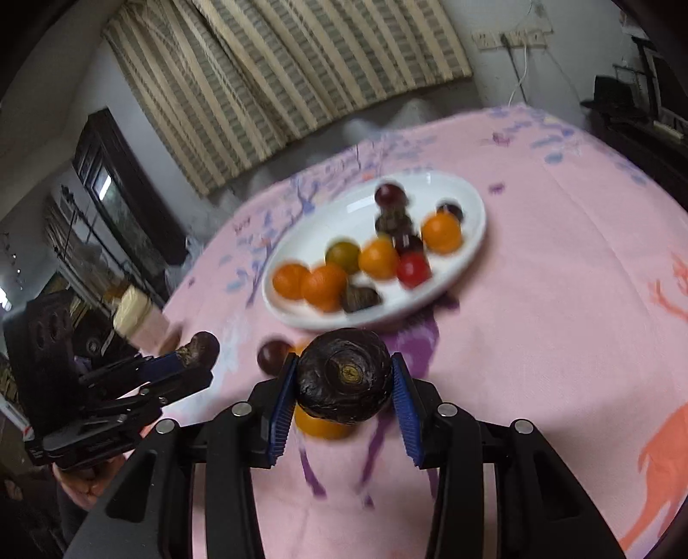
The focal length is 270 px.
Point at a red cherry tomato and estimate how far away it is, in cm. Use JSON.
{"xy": [414, 270], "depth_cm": 20.2}
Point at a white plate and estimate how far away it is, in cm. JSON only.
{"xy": [349, 216], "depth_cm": 36.6}
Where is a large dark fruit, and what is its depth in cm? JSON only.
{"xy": [345, 383], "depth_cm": 10.4}
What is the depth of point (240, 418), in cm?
7.1
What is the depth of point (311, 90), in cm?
77.3
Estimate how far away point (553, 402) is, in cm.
10.9
